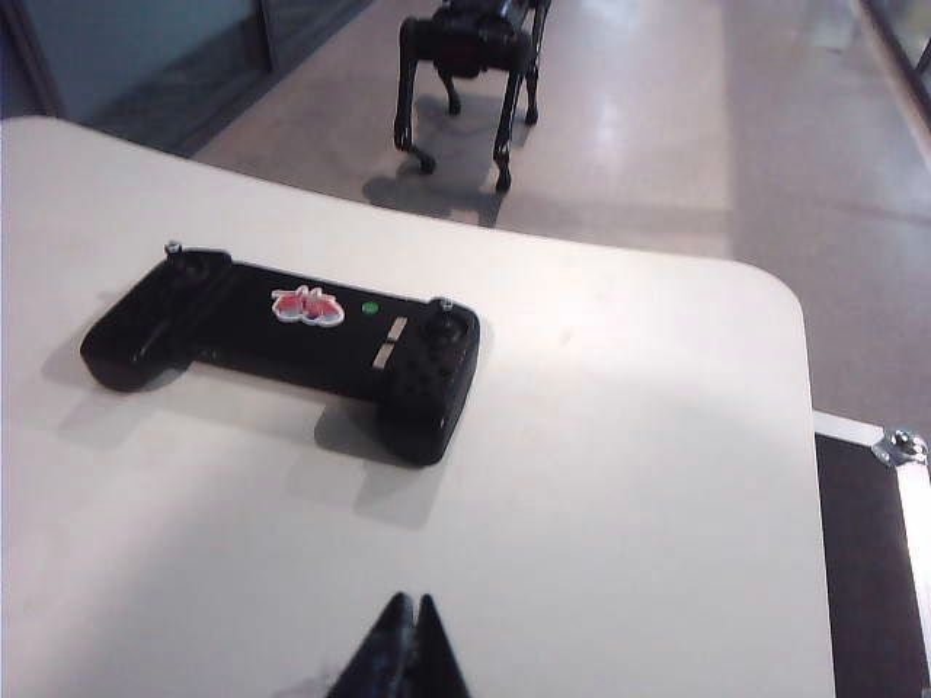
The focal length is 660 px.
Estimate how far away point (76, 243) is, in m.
0.489
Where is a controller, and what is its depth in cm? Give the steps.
Location: (402, 355)
Edges: (117, 303), (467, 391)
Span in pixels = sqrt((467 - 117)^2 + (391 - 303)^2) = 361 px
Physical span: about 20.9 cm
Depth = focal length * physical span / span in pixels = 660 * 20.9 / 361 = 38.2 cm
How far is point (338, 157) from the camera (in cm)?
200.1
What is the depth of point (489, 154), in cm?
206.7
